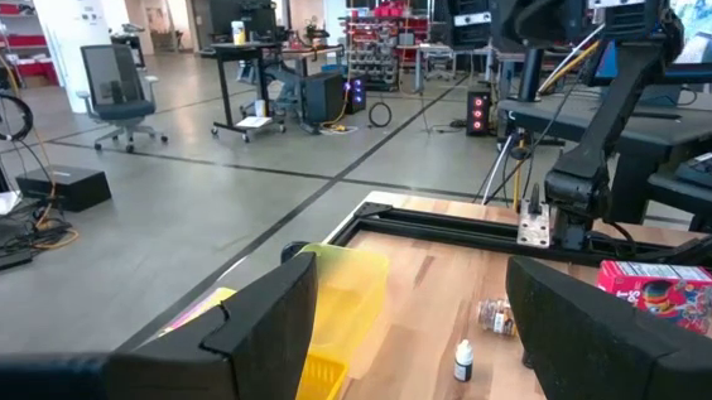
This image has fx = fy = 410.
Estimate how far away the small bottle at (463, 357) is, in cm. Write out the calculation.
Actual span ~ 4.5 cm
Edge pixels: (463, 340), (463, 381)
Span in the image = 381 - 340 = 41 px
Distance = focal length * actual span / span in the image = 410 * 4.5 / 41 = 45.0 cm
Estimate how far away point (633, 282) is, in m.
0.487
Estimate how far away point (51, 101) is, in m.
5.470
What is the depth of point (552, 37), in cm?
35.6
